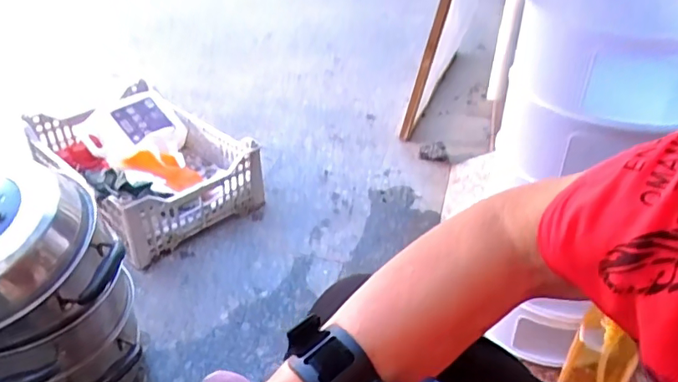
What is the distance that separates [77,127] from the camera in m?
1.31

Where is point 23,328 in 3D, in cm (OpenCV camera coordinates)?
(-39.1, 17.1, 65.4)

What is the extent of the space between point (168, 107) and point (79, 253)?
706mm

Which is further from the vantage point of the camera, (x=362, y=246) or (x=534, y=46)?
(x=362, y=246)

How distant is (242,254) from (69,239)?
47.4 centimetres

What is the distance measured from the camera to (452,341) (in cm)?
31.9

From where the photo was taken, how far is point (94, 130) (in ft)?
4.22

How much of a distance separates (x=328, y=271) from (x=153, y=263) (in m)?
0.36

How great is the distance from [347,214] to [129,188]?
19.93 inches

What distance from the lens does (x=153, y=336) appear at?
3.079ft

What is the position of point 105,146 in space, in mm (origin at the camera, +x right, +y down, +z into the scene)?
(-553, -105, 1255)

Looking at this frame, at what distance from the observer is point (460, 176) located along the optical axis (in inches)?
58.56

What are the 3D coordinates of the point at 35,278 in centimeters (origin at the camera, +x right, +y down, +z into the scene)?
(-38.7, 11.2, 67.2)

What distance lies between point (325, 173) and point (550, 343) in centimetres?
81.6

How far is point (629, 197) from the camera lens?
0.27 m

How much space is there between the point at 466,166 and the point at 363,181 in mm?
309

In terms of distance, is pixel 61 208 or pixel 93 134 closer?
pixel 61 208

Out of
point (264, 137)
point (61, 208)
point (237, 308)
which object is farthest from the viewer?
point (264, 137)

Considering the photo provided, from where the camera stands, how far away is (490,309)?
0.32 meters

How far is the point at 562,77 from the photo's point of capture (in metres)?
0.76

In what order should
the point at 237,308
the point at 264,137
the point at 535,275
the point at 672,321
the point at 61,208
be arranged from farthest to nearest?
the point at 264,137 > the point at 237,308 > the point at 61,208 > the point at 535,275 > the point at 672,321

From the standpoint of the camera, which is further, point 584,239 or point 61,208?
point 61,208

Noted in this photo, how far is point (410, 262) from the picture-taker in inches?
12.57
